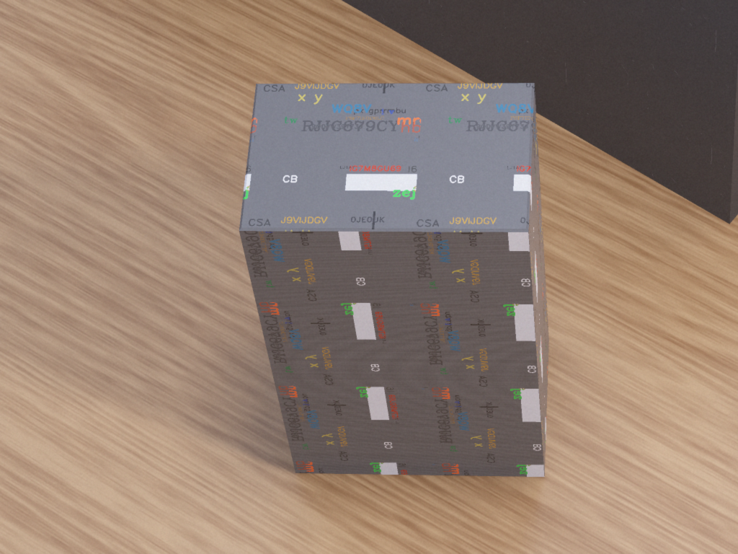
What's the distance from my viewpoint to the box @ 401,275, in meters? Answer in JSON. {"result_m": 0.851}
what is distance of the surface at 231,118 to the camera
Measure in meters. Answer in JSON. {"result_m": 1.071}
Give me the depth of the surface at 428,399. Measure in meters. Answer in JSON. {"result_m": 0.919}
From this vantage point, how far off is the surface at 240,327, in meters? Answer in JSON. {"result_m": 1.013}
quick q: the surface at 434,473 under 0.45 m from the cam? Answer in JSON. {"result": false}
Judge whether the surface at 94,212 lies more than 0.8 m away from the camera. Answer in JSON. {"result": true}
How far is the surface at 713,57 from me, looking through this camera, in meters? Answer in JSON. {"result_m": 0.940}
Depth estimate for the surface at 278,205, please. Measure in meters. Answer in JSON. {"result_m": 0.839}
